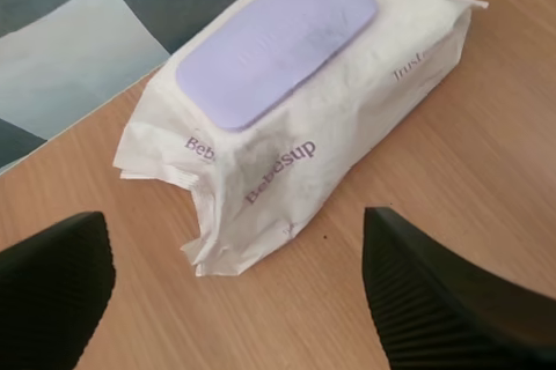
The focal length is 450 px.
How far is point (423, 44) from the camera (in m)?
0.241
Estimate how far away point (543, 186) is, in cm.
25.6
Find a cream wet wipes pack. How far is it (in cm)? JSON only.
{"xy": [292, 161], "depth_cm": 24.4}
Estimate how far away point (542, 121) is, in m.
0.271
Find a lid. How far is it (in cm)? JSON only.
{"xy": [277, 45], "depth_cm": 24.0}
